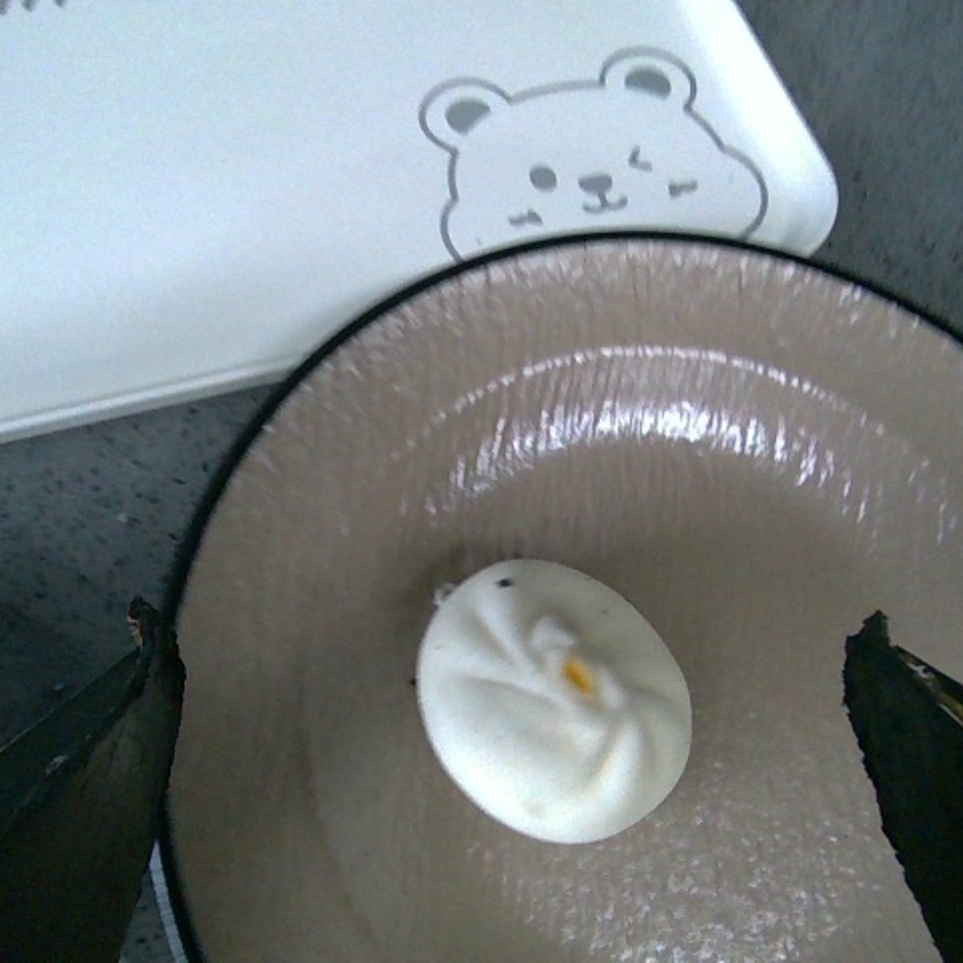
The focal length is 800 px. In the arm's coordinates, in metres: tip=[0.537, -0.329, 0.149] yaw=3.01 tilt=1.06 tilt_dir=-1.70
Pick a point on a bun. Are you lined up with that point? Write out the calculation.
Bun: at (554, 699)
Spot straight below the gripper: (470, 767)
Gap right in the picture ≈ 0.016 m
Gap up in the picture ≈ 0.012 m
Picture right, in the arm's axes = (cos(yaw), sin(yaw)) = (cos(3.01), sin(3.01)) = (-0.991, 0.131)
Picture up, in the arm's axes = (-sin(yaw), cos(yaw)) = (-0.131, -0.991)
Move = gap right × picture right + gap up × picture up = 0.016 × (-0.991, 0.131) + 0.012 × (-0.131, -0.991) = (-0.017, -0.010) m
Target = tip + move = (0.537, -0.329) + (-0.017, -0.010) = (0.520, -0.339) m
Length of the move = √((-0.017)² + (-0.010)²) = 0.01972 m
Lined up (within 0.02 m)? 0.01972 < 0.02, so yes
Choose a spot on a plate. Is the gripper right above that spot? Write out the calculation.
Plate: at (735, 402)
Spot straight below the gripper: (470, 767)
Gap right in the picture ≈ 0.065 m
Gap up in the picture ≈ 0.086 m
Picture right, in the arm's axes = (cos(yaw), sin(yaw)) = (cos(3.01), sin(3.01)) = (-0.991, 0.131)
Picture up, in the arm's axes = (-sin(yaw), cos(yaw)) = (-0.131, -0.991)
Move = gap right × picture right + gap up × picture up = 0.065 × (-0.991, 0.131) + 0.086 × (-0.131, -0.991) = (-0.076, -0.077) m
Target = tip + move = (0.537, -0.329) + (-0.076, -0.077) = (0.461, -0.406) m
Length of the move = √((-0.076)² + (-0.077)²) = 0.108 m
Lined up (within 0.02 m)? 0.108 ≥ 0.02, so no
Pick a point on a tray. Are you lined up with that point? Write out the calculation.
Tray: at (195, 223)
Spot straight below the gripper: (470, 767)
Gap right in the picture ≈ -0.085 m
Gap up in the picture ≈ 0.167 m
Picture right, in the arm's axes = (cos(yaw), sin(yaw)) = (cos(3.01), sin(3.01)) = (-0.991, 0.131)
Picture up, in the arm's axes = (-sin(yaw), cos(yaw)) = (-0.131, -0.991)
Move = gap right × picture right + gap up × picture up = -0.085 × (-0.991, 0.131) + 0.167 × (-0.131, -0.991) = (0.062, -0.177) m
Target = tip + move = (0.537, -0.329) + (0.062, -0.177) = (0.599, -0.506) m
Length of the move = √(0.062² + (-0.177)²) = 0.188 m
Lined up (within 0.02 m)? 0.188 ≥ 0.02, so no
